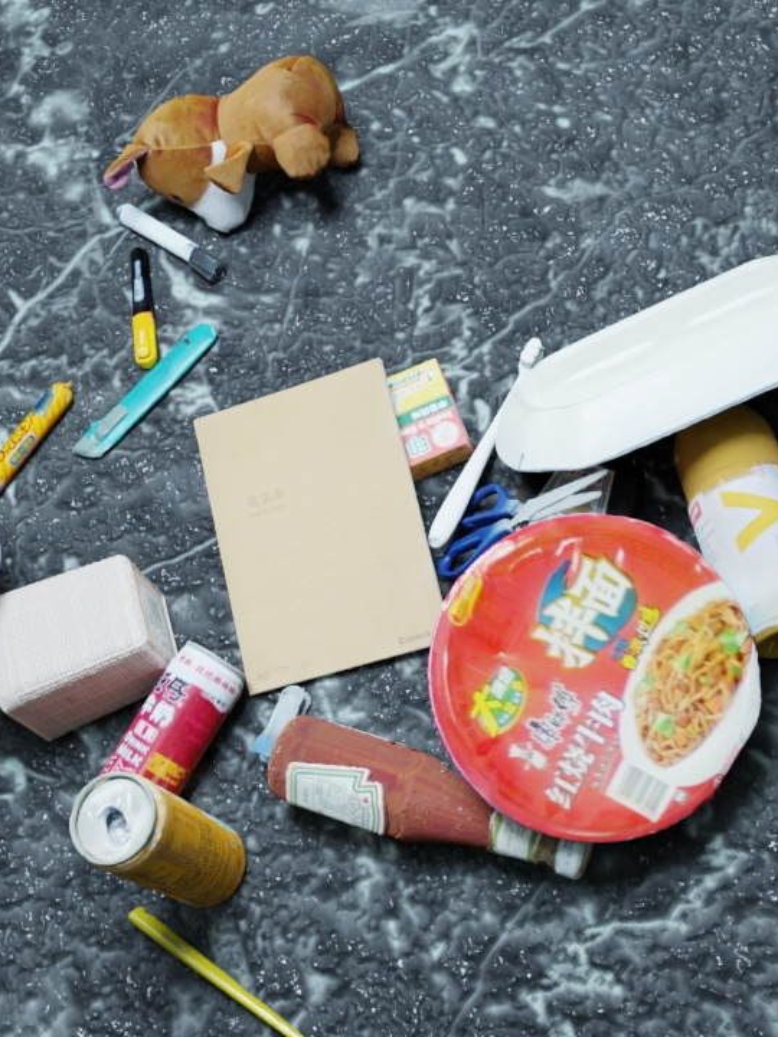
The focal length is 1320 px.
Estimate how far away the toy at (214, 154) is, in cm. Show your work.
Edges: (108, 188), (332, 75)
Physical size ≈ 20.6 cm
Size in the image = √((332 - 108)² + (188 - 75)²) = 251 px
Depth = focal length × physical size / size in the image = 1320 × 20.6 / 251 = 108.3 cm
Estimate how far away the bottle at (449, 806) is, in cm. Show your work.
Edges: (272, 751), (588, 856)
Physical size ≈ 20.9 cm
Size in the image = √((588 - 272)² + (856 - 751)²) = 333 px
Depth = focal length × physical size / size in the image = 1320 × 20.9 / 333 = 82.8 cm
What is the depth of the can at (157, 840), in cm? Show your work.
Edges: (74, 803), (244, 874)
Physical size ≈ 11.5 cm
Size in the image = √((244 - 74)² + (874 - 803)²) = 184 px
Depth = focal length × physical size / size in the image = 1320 × 11.5 / 184 = 82.5 cm
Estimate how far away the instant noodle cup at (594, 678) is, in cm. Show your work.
Edges: (428, 678), (760, 678)
Physical size ≈ 20.1 cm
Size in the image = 760 - 428 = 332 px
Depth = focal length × physical size / size in the image = 1320 × 20.1 / 332 = 79.9 cm
